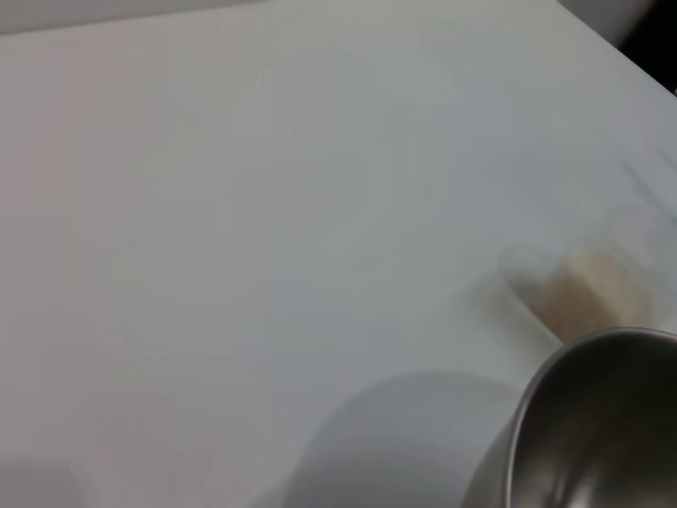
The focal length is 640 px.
- Estimate how far the spot at pixel (508,392) lies from the spot at pixel (36,88) in the physical scene.
- 32.5 centimetres.
- Give me the range from the camera to the spot at pixel (515,272).
- 42.7 centimetres.
- Is the spot at pixel (575,300) less than 28 centimetres away from where the picture was taken?
- No.
